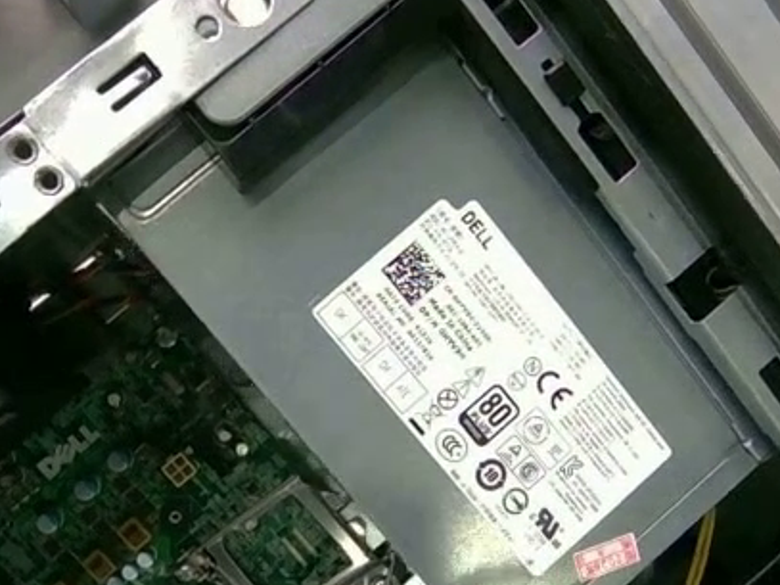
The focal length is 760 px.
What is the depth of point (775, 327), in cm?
16.0
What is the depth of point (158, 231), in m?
0.153
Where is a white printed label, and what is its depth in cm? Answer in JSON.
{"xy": [447, 321], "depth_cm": 16.3}
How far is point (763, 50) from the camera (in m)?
0.335
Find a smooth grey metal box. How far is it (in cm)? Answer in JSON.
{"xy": [250, 259], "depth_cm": 15.6}
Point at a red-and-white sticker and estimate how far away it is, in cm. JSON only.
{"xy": [618, 553], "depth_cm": 17.2}
